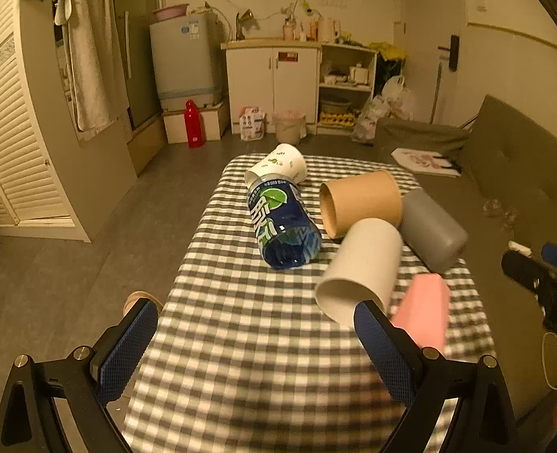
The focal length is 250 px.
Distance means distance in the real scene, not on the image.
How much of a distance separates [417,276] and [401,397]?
193mm

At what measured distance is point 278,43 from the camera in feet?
4.820

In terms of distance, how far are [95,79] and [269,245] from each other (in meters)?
1.221

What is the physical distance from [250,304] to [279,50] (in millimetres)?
1885

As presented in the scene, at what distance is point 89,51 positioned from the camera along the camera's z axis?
2.158 feet

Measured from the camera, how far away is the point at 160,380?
0.563 ft

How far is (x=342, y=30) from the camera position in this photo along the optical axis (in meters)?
1.630

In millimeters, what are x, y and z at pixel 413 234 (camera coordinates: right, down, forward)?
(174, 10, 282)

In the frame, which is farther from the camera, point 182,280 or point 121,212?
point 121,212

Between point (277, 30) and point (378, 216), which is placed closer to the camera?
point (378, 216)

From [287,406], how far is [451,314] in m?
0.211

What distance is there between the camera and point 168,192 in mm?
1302

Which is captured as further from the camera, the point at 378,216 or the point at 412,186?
the point at 412,186

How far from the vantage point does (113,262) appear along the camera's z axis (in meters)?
0.894

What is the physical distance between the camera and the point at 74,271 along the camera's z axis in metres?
0.826

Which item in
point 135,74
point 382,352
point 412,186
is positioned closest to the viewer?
point 382,352

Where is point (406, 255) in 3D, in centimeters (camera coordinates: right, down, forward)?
(17.3, 3.8, 29.6)

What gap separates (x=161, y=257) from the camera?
93.5cm

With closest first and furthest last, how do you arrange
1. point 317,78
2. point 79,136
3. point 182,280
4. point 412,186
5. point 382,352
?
point 382,352 → point 182,280 → point 412,186 → point 79,136 → point 317,78

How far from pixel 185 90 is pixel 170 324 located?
6.173ft

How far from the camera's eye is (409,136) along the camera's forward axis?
1.029 metres

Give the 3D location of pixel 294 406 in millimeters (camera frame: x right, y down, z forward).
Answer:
(17, 150, 165)

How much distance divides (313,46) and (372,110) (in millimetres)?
693
